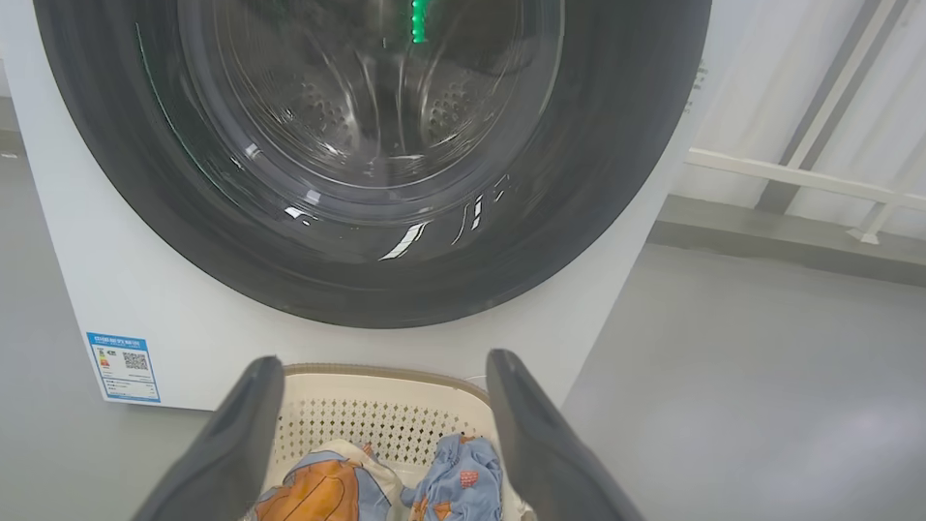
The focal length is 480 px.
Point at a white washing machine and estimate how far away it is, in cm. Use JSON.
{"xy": [357, 133], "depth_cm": 45.8}
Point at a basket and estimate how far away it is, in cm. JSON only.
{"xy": [392, 409], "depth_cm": 58.9}
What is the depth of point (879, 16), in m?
1.15
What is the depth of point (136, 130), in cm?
38.8
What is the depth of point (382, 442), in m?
0.61
